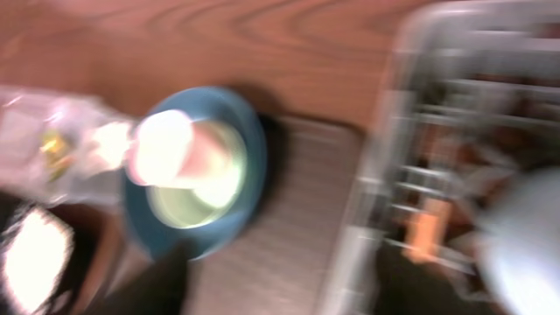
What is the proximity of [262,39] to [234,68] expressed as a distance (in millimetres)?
56

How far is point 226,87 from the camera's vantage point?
394mm

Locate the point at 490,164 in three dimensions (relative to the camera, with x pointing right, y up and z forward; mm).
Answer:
(179, -7, 237)

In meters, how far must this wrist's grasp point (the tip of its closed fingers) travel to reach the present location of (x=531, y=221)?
0.152

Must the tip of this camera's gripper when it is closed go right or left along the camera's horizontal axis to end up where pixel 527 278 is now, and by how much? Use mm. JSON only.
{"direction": "right", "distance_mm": 137}

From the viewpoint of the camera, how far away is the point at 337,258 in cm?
27.3

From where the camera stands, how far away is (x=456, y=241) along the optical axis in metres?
0.231

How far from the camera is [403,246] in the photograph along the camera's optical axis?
0.240 m

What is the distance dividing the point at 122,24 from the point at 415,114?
56.1 cm

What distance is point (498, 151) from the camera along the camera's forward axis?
23.6 cm

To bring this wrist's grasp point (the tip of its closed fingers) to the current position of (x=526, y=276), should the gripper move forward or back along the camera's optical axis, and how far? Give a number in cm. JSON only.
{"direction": "forward", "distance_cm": 5.9}

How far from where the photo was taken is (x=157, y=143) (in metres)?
0.292

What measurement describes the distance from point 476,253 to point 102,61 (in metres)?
0.645

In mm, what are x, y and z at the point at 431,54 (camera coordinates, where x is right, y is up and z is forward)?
(122, 80, 223)

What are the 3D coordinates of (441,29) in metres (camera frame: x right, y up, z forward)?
(0.117, 0.091, 0.202)

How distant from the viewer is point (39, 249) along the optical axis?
1.547 feet

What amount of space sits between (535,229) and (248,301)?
0.252m

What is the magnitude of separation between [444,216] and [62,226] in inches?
21.57

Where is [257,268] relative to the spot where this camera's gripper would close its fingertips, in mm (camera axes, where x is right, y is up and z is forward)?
(-21, -86, 210)

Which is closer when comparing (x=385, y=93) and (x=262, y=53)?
(x=385, y=93)

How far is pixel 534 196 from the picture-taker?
0.540 feet

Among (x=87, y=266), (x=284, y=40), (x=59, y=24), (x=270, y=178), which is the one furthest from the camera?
(x=59, y=24)

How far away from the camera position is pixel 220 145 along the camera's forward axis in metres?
0.314

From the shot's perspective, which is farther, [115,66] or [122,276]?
[115,66]

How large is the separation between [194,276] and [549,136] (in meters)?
0.368

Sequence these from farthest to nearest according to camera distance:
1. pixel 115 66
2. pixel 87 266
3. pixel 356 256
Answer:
pixel 115 66, pixel 87 266, pixel 356 256

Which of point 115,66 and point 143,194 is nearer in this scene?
point 143,194
